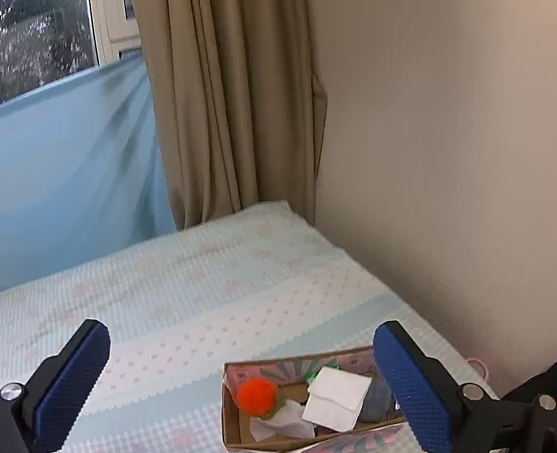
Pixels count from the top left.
Along the viewing direction, how far away is the folded white cloth at (337,398)? Tell me briefly.
Answer: 46.7 centimeters.
Can you see a bed? (Y/N)
Answer: Y
Tell me the distance from the camera to the surface at (234,250). Tell me briefly.
Answer: 91.9 centimeters or so.
Which has the larger depth value, the surface at (109,25) or the orange pom-pom at (257,397)? Tell me briefly.
Answer: the surface at (109,25)
